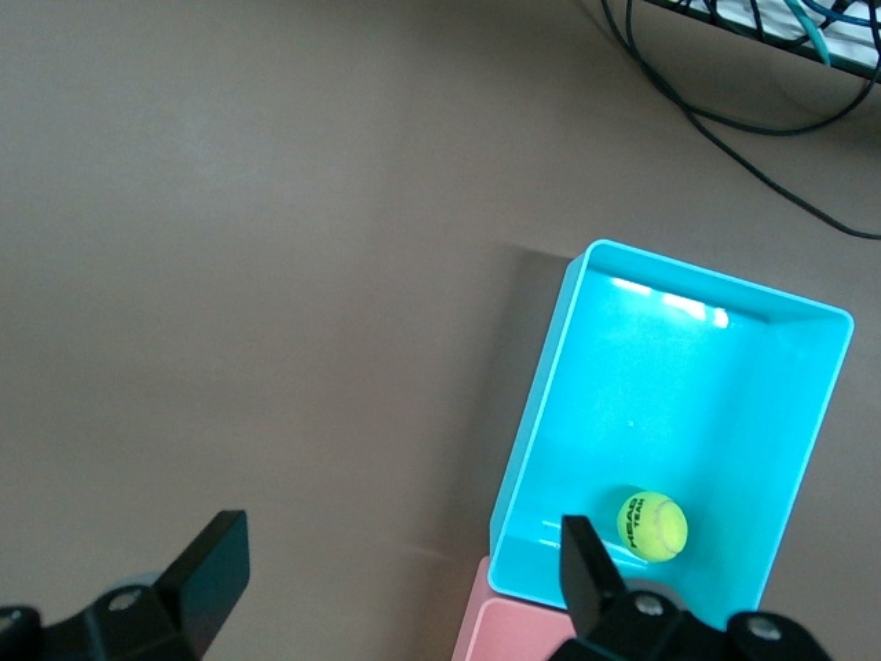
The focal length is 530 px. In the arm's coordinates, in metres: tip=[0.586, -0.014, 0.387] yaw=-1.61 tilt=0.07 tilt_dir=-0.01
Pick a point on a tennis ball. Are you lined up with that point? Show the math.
Tennis ball: at (653, 526)
Where the gripper would land: (431, 372)
Error right in the picture ≈ 0.207 m
Error up in the picture ≈ -0.141 m
Picture right, in the arm's axes = (cos(yaw), sin(yaw)) = (cos(-1.61), sin(-1.61)) = (-0.039, -0.999)
Picture up, in the arm's axes = (-sin(yaw), cos(yaw)) = (0.999, -0.039)
Move = error right × picture right + error up × picture up = 0.207 × (-0.039, -0.999) + (-0.141) × (0.999, -0.039) = (-0.149, -0.201) m
Goal = tip + move = (0.586, -0.014) + (-0.149, -0.201) = (0.437, -0.215) m
Distance to move = √((-0.149)² + (-0.201)²) = 0.250 m
Lined up (within 0.02 m)? 0.250 ≥ 0.02, so no
